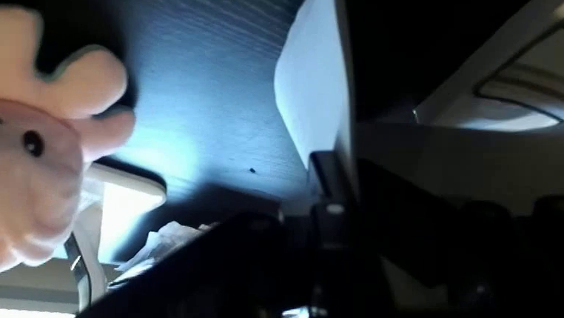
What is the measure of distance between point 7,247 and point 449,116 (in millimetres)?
283

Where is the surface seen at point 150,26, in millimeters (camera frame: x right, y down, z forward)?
(-74, -74, 297)

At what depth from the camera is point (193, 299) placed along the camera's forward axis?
0.098 meters

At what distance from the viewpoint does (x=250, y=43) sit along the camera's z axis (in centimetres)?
31.7

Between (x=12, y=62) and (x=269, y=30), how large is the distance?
14.0cm

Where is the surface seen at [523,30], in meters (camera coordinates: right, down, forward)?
(0.133, -0.071, 0.307)

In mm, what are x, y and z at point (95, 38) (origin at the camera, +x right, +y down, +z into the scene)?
(-107, -69, 302)

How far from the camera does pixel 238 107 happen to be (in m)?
0.381

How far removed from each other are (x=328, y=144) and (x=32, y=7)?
19.4cm

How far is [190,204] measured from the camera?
1.725ft

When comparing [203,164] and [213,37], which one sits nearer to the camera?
[213,37]

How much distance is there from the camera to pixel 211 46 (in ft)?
1.036

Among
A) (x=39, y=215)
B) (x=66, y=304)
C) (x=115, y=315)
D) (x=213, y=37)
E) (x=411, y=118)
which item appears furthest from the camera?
(x=66, y=304)

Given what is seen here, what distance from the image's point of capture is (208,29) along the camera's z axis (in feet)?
0.990

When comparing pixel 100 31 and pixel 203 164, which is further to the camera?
pixel 203 164

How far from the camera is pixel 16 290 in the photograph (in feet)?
2.248

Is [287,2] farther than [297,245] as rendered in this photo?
Yes

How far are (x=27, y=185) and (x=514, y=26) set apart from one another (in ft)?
0.917

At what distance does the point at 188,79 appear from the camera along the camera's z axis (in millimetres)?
345

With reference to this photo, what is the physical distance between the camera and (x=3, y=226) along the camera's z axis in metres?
0.271

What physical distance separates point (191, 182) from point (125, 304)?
393mm

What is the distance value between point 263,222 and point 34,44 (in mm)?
216

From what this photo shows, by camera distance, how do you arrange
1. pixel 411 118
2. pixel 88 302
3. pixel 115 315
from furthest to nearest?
pixel 88 302, pixel 411 118, pixel 115 315
